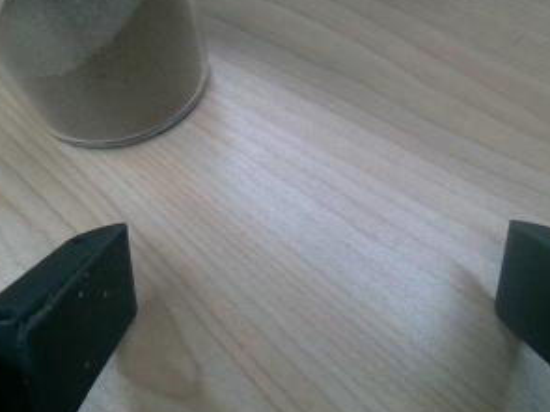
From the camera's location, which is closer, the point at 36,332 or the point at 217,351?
the point at 36,332

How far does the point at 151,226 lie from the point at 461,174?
11.6 centimetres

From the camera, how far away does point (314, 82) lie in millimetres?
177

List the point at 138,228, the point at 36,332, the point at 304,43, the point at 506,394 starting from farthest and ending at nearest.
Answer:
the point at 304,43
the point at 138,228
the point at 506,394
the point at 36,332

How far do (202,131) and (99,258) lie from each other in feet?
0.32

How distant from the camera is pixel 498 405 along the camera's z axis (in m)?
0.11

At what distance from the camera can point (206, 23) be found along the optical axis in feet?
0.65

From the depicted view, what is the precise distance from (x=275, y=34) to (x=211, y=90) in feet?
0.15

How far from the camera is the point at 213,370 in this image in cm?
12.0

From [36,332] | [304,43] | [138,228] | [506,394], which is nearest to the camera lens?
[36,332]

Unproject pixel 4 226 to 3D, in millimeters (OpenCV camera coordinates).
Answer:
(-98, 7, 147)

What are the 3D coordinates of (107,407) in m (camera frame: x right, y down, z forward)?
(-0.048, 0.058, 0.116)

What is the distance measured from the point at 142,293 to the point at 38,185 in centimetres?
6.4

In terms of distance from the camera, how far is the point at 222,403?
0.12 m

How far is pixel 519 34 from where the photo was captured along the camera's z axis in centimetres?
19.0

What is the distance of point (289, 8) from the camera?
0.20 meters

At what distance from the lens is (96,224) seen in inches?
5.78

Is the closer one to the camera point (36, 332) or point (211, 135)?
point (36, 332)

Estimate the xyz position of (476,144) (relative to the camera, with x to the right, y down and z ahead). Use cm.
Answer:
(7.9, -2.4, 15.9)

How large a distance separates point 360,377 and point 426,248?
4.8 cm

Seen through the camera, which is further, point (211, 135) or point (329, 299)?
point (211, 135)

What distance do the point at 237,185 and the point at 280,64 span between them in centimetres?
6.6

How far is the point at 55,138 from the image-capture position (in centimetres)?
16.7
